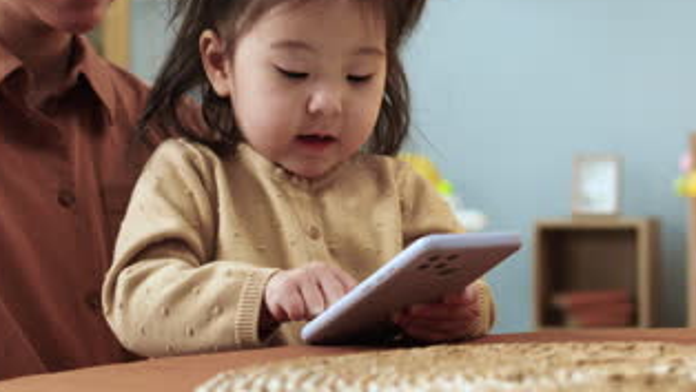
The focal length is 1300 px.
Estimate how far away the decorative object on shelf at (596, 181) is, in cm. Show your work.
Edges: (596, 154), (596, 215)
Real span ~ 20.6 cm
Apparent span = 215 - 154 = 61 px
Depth = focal length * real span / apparent span = 1300 * 20.6 / 61 = 439.0 cm
